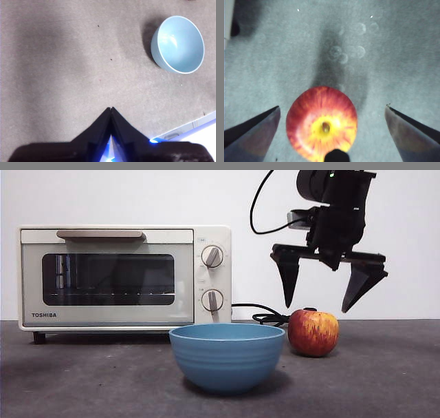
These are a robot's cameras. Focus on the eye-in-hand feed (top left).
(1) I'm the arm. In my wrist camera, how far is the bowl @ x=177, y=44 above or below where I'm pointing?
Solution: 2.5 centimeters up
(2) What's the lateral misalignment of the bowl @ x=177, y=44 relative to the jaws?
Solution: 15.7 centimeters right
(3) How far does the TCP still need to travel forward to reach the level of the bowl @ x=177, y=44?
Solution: around 26.4 centimeters
